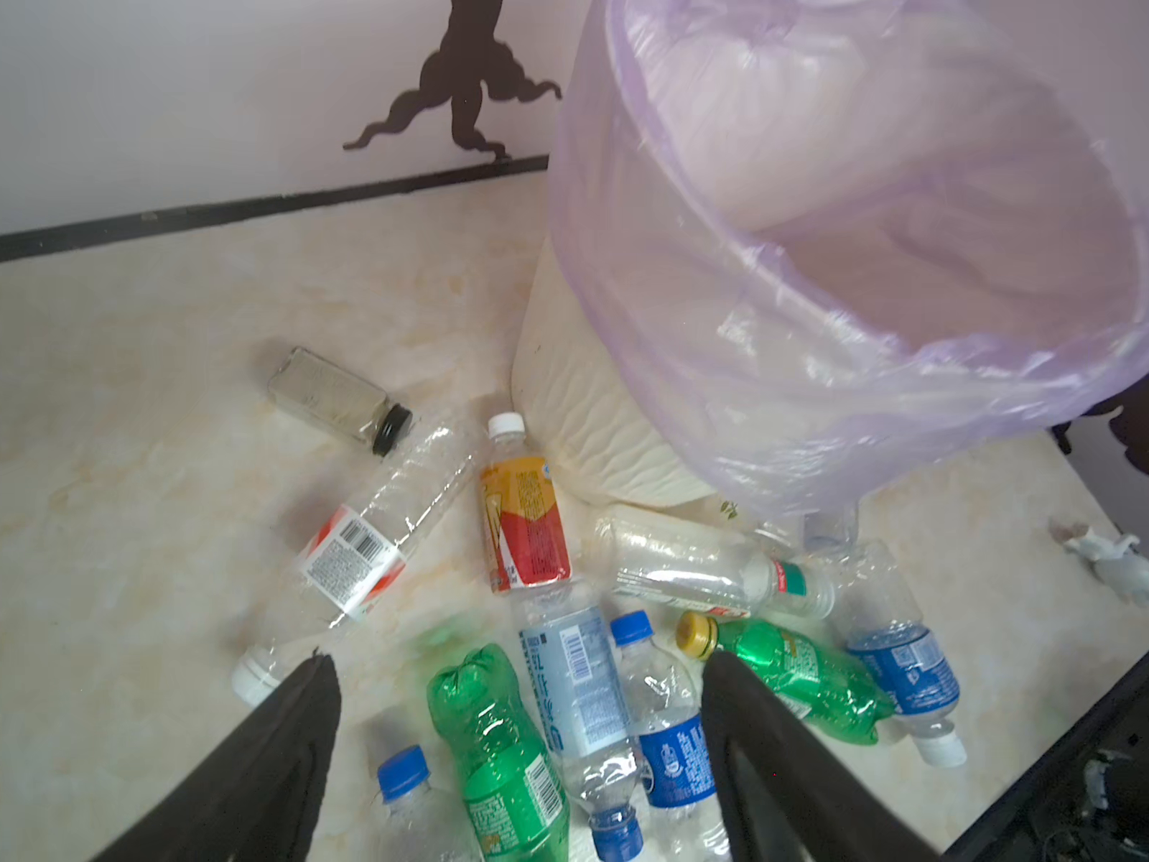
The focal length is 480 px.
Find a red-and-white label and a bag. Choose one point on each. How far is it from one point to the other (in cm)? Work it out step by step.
Red-and-white label: pixel (352, 564), depth ≈ 31.5 cm
Bag: pixel (864, 264), depth ≈ 34.5 cm
Offset across the image ≈ 40.5 cm
Depth offset = 34.5 - 31.5 = 3.0 cm
Distance = sqrt(offset across the image^2 + depth offset^2) = sqrt(40.5^2 + 3.0^2) = 40.6 cm
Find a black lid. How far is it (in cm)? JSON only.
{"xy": [400, 414], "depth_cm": 38.6}
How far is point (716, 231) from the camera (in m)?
0.161
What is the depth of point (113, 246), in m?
0.422
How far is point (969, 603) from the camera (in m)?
0.481
